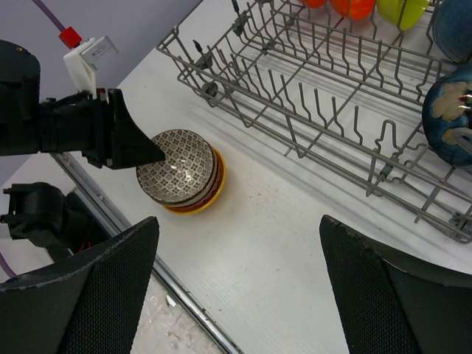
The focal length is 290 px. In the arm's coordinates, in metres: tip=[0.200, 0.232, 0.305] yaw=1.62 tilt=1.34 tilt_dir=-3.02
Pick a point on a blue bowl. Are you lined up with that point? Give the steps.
Blue bowl: pixel (445, 113)
Spot straight below the gripper: (309, 282)
Error right in the picture ≈ 0.176 m
Error up in the picture ≈ 0.153 m
Picture right, in the arm's axes = (cos(yaw), sin(yaw)) = (cos(1.62), sin(1.62)) = (-0.049, 0.999)
Picture up, in the arm's axes = (-sin(yaw), cos(yaw)) = (-0.999, -0.049)
Move = error right × picture right + error up × picture up = 0.176 × (-0.049, 0.999) + 0.153 × (-0.999, -0.049) = (-0.161, 0.168) m
Goal = tip + move = (0.200, 0.232) + (-0.161, 0.168) = (0.039, 0.400) m
Length of the move = √((-0.161)² + 0.168²) = 0.233 m
Lined up (within 0.02 m)? 0.233 ≥ 0.02, so no
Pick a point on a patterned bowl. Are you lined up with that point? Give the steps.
Patterned bowl: pixel (178, 181)
Spot straight below the gripper: (309, 282)
Error right in the picture ≈ -0.163 m
Error up in the picture ≈ 0.138 m
Picture right, in the arm's axes = (cos(yaw), sin(yaw)) = (cos(1.62), sin(1.62)) = (-0.049, 0.999)
Picture up, in the arm's axes = (-sin(yaw), cos(yaw)) = (-0.999, -0.049)
Move = error right × picture right + error up × picture up = -0.163 × (-0.049, 0.999) + 0.138 × (-0.999, -0.049) = (-0.130, -0.170) m
Goal = tip + move = (0.200, 0.232) + (-0.130, -0.170) = (0.070, 0.062) m
Length of the move = √((-0.130)² + (-0.170)²) = 0.214 m
Lined up (within 0.02 m)? 0.214 ≥ 0.02, so no
